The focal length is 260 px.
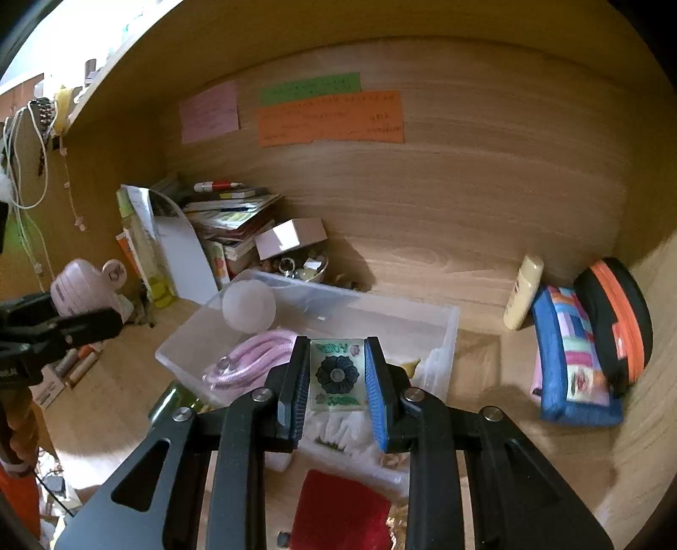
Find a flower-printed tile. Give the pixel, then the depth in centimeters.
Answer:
(337, 375), 11.4 centimeters

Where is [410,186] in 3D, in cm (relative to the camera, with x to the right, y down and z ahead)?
(9.2, -11.5, 29.2)

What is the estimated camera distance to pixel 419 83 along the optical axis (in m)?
0.215

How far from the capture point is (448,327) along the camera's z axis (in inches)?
8.82

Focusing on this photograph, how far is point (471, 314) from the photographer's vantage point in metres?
0.320

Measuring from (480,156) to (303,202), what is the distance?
0.245 metres

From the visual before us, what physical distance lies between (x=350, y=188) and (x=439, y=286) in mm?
182

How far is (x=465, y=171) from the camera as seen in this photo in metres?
0.253

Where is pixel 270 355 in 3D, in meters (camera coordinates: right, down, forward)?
(-0.068, 0.079, 0.268)

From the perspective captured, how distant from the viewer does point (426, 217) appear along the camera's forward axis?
30.6 cm

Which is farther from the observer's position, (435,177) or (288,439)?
(435,177)

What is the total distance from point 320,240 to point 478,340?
24.8 cm

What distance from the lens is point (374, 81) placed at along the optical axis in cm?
23.2

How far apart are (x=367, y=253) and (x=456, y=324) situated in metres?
0.188

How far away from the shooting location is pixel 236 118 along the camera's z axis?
318 millimetres

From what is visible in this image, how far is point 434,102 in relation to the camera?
22.2cm

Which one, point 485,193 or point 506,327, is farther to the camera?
point 506,327

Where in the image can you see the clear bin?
(440, 326)

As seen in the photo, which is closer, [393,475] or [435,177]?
[393,475]
